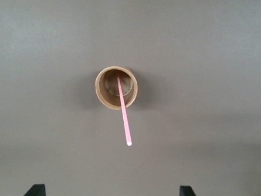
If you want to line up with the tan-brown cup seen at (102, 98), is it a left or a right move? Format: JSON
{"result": "left"}
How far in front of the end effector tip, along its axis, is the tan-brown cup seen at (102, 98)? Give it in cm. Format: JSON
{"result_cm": 27.9}
